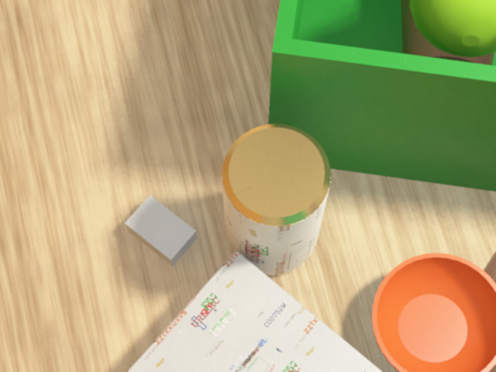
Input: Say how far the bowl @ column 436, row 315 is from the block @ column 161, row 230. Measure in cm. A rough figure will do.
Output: About 20 centimetres
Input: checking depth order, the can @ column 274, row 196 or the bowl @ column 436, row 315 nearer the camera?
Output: The can
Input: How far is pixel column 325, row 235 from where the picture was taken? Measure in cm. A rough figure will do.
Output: About 72 centimetres
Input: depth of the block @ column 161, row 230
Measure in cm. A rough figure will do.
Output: About 70 centimetres
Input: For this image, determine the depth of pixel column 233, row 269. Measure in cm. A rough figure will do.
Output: About 65 centimetres
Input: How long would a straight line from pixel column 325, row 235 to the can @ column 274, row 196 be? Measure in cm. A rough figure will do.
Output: About 13 centimetres
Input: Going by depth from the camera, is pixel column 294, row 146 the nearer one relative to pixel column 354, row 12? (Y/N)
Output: Y
